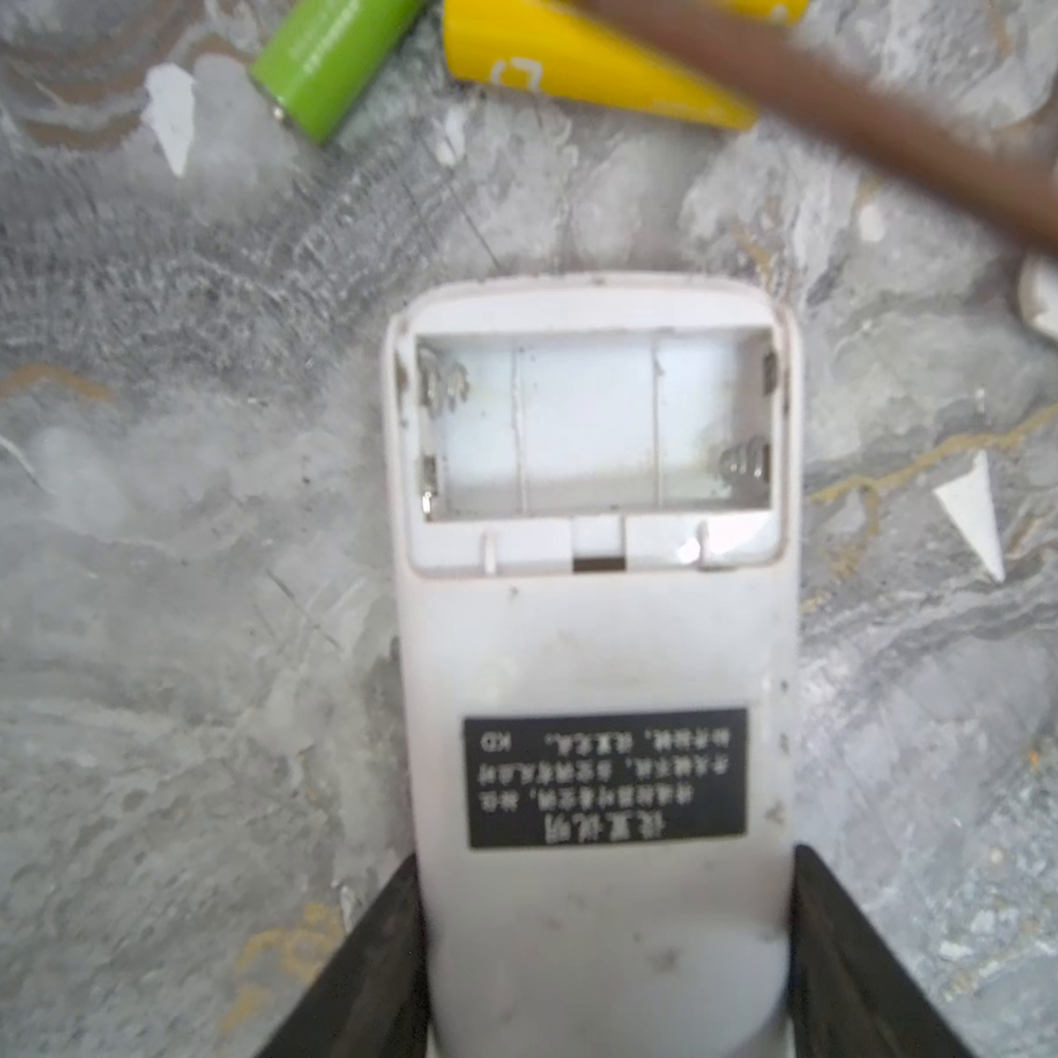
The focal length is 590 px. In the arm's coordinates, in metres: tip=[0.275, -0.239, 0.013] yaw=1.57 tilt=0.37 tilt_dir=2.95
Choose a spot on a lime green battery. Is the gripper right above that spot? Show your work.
Lime green battery: at (333, 41)
Where the gripper would land: (600, 889)
Gap right in the picture ≈ -0.034 m
Gap up in the picture ≈ 0.112 m
Picture right, in the arm's axes = (cos(yaw), sin(yaw)) = (cos(1.57), sin(1.57)) = (0.001, 1.000)
Picture up, in the arm's axes = (-sin(yaw), cos(yaw)) = (-1.000, 0.001)
Move = gap right * picture right + gap up * picture up = -0.034 * (0.001, 1.000) + 0.112 * (-1.000, 0.001) = (-0.112, -0.034) m
New position = tip + move = (0.275, -0.239) + (-0.112, -0.034) = (0.163, -0.273) m
Distance to move = sqrt((-0.112)^2 + (-0.034)^2) = 0.117 m
Lined up (within 0.02 m)? 0.117 >= 0.02, so no
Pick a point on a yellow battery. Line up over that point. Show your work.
Yellow battery: at (532, 46)
Where the gripper would land: (600, 889)
Gap right in the picture ≈ -0.009 m
Gap up in the picture ≈ 0.113 m
Picture right, in the arm's axes = (cos(yaw), sin(yaw)) = (cos(1.57), sin(1.57)) = (0.001, 1.000)
Picture up, in the arm's axes = (-sin(yaw), cos(yaw)) = (-1.000, 0.001)
Move = gap right * picture right + gap up * picture up = -0.009 * (0.001, 1.000) + 0.113 * (-1.000, 0.001) = (-0.113, -0.009) m
New position = tip + move = (0.275, -0.239) + (-0.113, -0.009) = (0.162, -0.248) m
Distance to move = sqrt((-0.113)^2 + (-0.009)^2) = 0.113 m
Lined up to begin with (within 0.02 m)? 0.113 >= 0.02, so no
